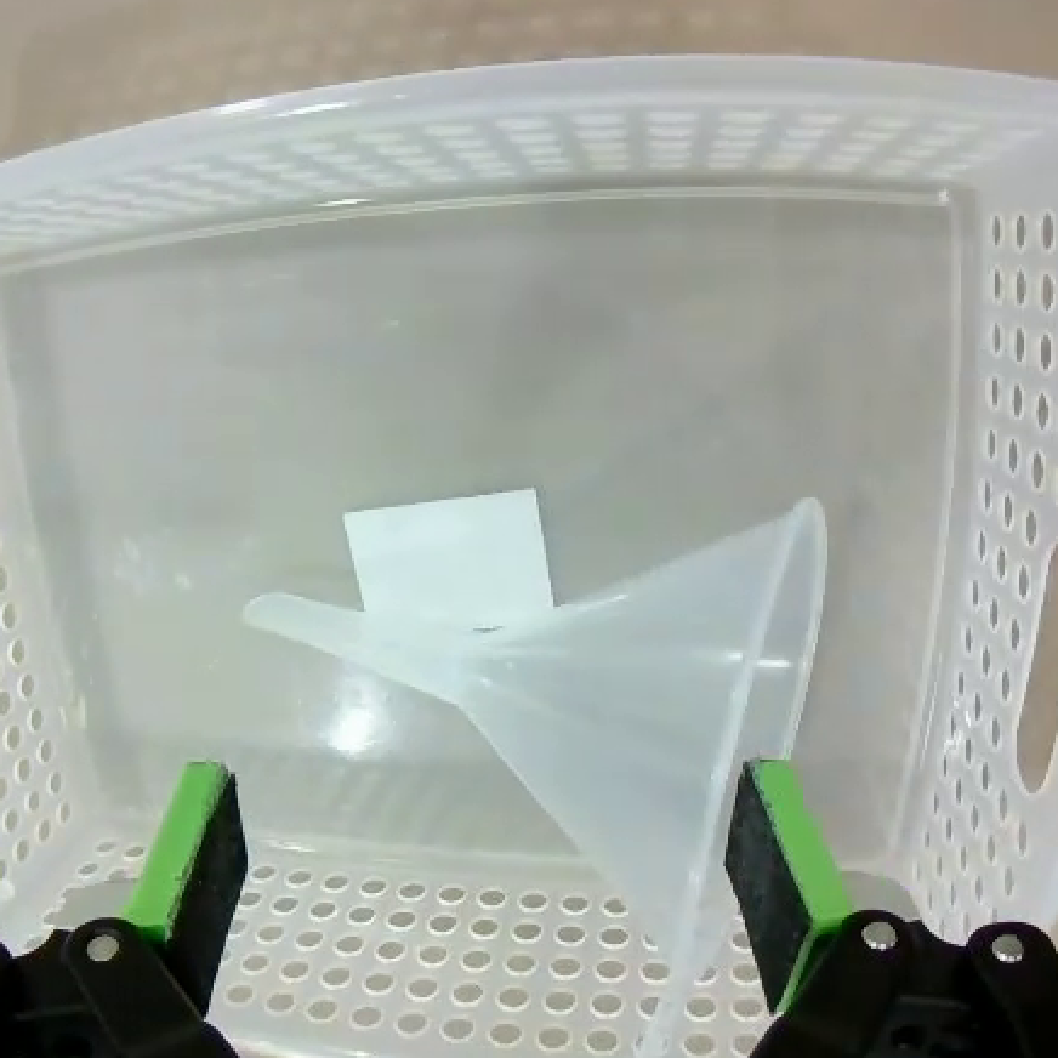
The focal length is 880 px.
**Can you tell how far the white paper slip near (450, 559) is from the camera in centimeters?**
22.7

**6 cm of clearance, enough for the white paper slip near (450, 559)? (yes/no)**
yes

**Give the true size of the white paper slip near (450, 559) along its longest axis. I need it in centimeters.**
5.1

